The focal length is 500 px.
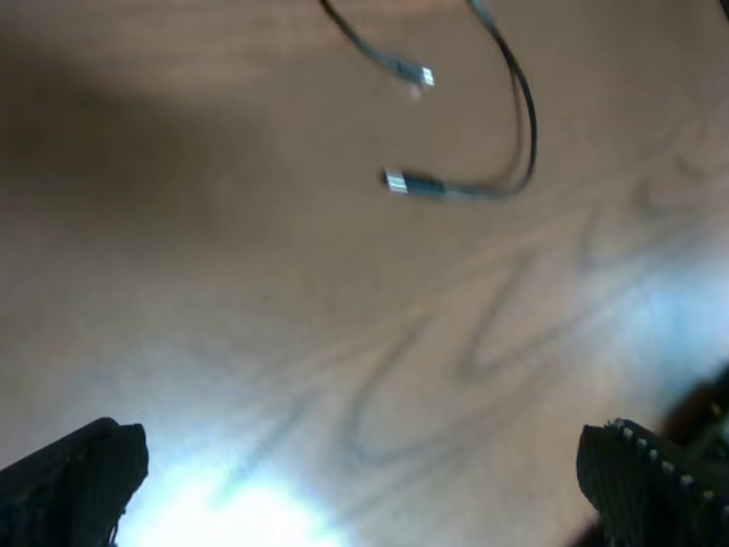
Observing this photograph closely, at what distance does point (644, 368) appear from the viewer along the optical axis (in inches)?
16.04

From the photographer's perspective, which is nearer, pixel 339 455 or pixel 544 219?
pixel 339 455

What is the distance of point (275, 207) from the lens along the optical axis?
28.2 cm

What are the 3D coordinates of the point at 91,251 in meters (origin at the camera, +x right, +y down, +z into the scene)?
(-0.132, -0.011, 0.239)

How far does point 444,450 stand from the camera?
1.032 ft

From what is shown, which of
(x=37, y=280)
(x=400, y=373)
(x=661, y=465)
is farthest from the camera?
(x=400, y=373)

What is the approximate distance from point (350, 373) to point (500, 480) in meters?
0.135

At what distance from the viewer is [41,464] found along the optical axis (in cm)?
7.1

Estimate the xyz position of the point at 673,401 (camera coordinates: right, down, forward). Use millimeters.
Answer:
(266, 111, 420)

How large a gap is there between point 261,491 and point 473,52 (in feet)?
1.063

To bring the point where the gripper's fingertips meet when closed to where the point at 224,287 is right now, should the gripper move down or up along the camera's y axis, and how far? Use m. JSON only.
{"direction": "up", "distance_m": 0.026}

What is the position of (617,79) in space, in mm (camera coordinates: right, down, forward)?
(223, -171, 432)

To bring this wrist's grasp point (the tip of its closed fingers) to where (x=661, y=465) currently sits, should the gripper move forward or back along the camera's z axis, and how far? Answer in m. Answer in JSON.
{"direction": "back", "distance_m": 0.021}

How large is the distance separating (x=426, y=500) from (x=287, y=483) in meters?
0.092

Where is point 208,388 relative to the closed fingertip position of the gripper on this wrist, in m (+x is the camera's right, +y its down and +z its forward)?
(-0.080, 0.026, 0.161)

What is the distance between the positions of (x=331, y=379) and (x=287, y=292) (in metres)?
0.056

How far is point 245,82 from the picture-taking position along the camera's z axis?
0.281 metres

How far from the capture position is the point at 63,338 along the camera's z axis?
0.754 feet

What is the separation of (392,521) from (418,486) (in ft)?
0.084

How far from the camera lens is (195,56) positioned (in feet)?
0.888

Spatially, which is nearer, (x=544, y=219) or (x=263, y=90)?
(x=263, y=90)

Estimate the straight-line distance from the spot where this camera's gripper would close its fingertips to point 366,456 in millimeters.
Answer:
209

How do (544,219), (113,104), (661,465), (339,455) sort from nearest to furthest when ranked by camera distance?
(661,465), (113,104), (339,455), (544,219)

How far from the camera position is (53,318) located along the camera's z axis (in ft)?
0.751

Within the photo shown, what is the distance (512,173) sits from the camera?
1.195 ft

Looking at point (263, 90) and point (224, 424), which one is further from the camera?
point (263, 90)

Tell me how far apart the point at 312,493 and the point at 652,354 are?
0.311m
